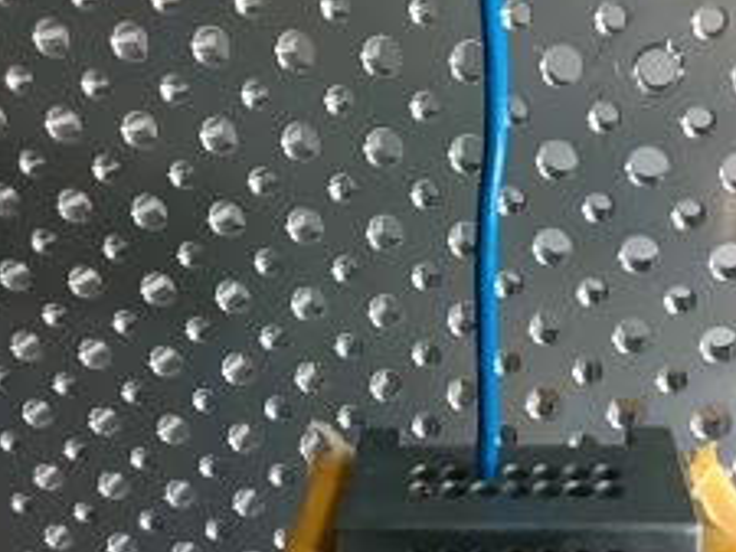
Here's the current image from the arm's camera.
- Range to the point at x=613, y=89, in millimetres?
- 208 mm
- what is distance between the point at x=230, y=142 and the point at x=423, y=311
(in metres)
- 0.060 m
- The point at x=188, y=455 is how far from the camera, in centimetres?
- 27.4 cm
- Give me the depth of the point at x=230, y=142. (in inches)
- 9.5 in
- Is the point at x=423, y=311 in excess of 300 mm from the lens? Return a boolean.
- false
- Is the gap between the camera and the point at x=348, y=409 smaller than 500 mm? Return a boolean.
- true
